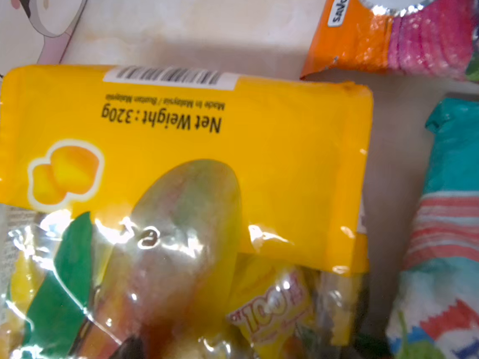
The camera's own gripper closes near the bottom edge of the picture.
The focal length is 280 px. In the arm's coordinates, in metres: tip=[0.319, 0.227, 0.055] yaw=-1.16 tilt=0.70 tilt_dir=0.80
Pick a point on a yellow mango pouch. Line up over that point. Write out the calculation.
Yellow mango pouch: at (179, 183)
Going straight down, the gripper lands at: (239, 353)
Error right in the image ≈ -0.012 m
Error up in the image ≈ 0.050 m
Image right, in the arm's axes = (cos(yaw), sin(yaw)) = (cos(-1.16), sin(-1.16)) = (0.399, -0.917)
Image up, in the arm's axes = (-sin(yaw), cos(yaw)) = (0.917, 0.399)
Move = error right · image right + error up · image up = -0.012 · (0.399, -0.917) + 0.050 · (0.917, 0.399) = (0.041, 0.031) m
Target = tip + move = (0.319, 0.227) + (0.041, 0.031) = (0.360, 0.258) m
Distance to move = √(0.041² + 0.031²) = 0.051 m
Lined up before the move (within 0.02 m)? 0.051 ≥ 0.02, so no
